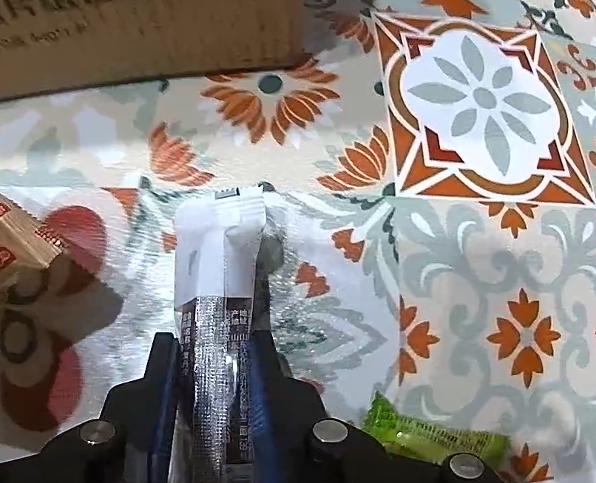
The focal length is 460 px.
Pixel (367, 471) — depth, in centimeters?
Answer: The depth is 7.0 cm.
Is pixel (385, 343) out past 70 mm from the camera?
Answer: Yes
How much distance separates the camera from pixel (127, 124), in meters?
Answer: Depth: 0.171 m.
